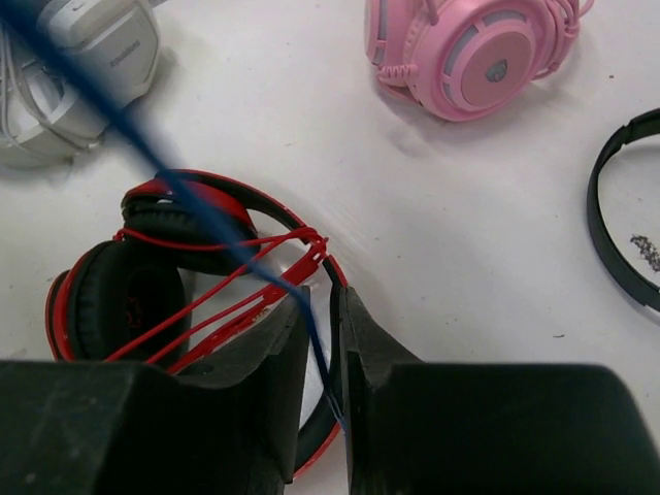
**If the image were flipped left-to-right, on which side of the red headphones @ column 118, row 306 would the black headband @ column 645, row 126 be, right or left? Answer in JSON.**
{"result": "left"}

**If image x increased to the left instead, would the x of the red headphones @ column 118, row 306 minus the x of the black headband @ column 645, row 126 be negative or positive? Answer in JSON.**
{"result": "positive"}

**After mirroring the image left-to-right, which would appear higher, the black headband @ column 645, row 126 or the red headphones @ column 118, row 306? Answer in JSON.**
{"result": "the black headband"}

